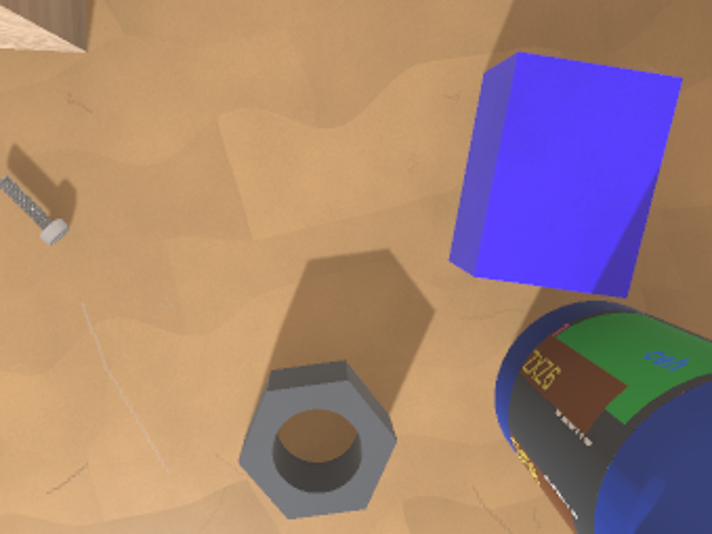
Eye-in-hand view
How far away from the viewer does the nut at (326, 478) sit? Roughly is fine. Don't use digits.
nineteen centimetres
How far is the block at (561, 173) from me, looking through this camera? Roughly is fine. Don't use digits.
sixteen centimetres
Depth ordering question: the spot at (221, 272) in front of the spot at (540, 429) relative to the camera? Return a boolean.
false
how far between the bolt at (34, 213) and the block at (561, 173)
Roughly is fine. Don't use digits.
fourteen centimetres
